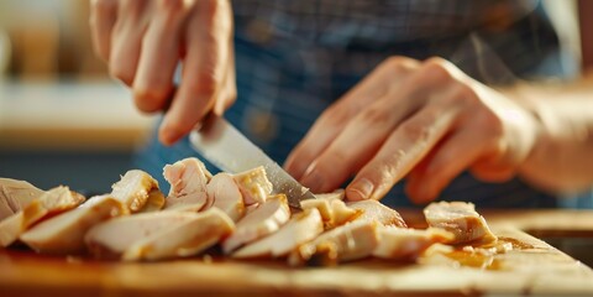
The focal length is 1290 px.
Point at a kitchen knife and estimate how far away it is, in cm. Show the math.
Location: (242, 156)
Opposite edges: (195, 128), (310, 198)
Apparent size = sqrt((310 - 195)**2 + (198 - 128)**2) = 135 px
Real size ~ 9.0 cm
Depth = focal length * real size / apparent size = 1290 * 9.0 / 135 = 86.0 cm
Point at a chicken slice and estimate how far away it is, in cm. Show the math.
Location: (130, 232)
Opposite edges: (87, 245), (194, 213)
Apparent size = sqrt((194 - 87)**2 + (245 - 213)**2) = 112 px
Real size ~ 6.1 cm
Depth = focal length * real size / apparent size = 1290 * 6.1 / 112 = 70.3 cm
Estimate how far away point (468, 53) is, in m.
1.111
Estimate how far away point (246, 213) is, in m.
0.757
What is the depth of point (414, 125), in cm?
87.4
